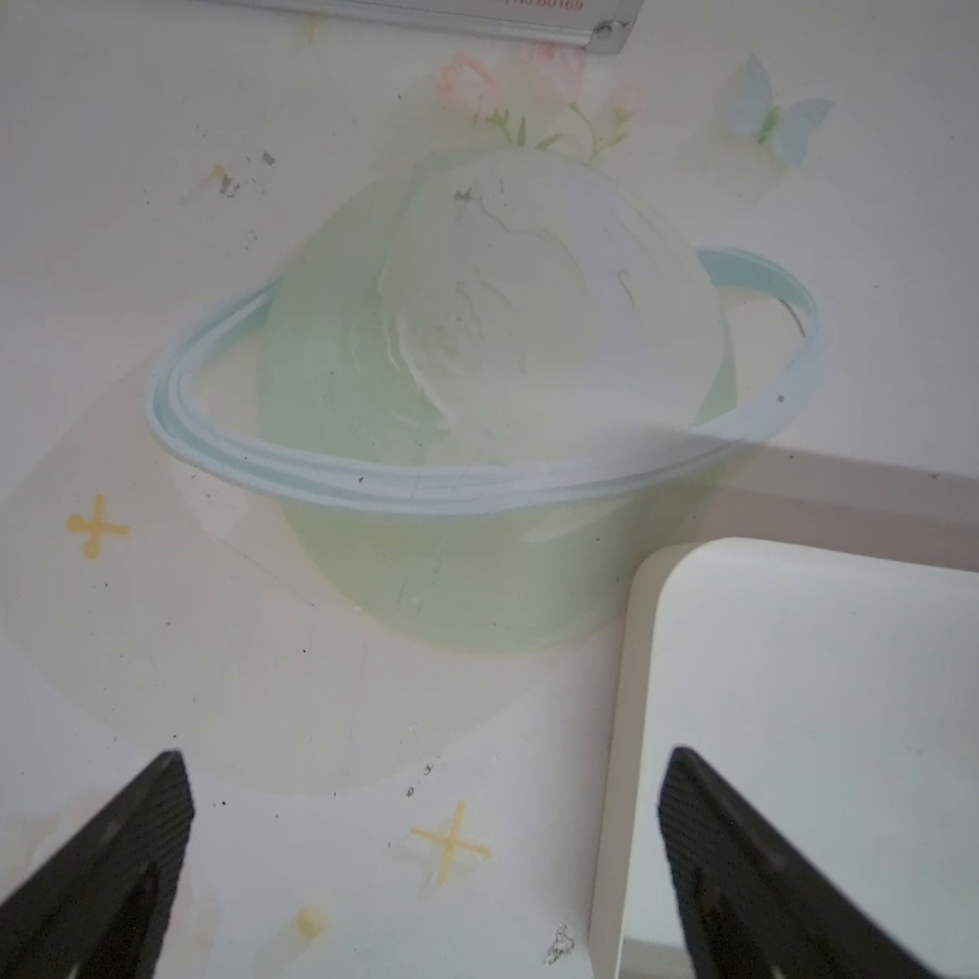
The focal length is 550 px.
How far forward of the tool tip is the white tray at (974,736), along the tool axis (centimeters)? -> The white tray at (974,736) is 9.4 cm ahead.
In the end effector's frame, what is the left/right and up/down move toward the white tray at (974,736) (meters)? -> Move the gripper 0.223 m right and 0.105 m down.
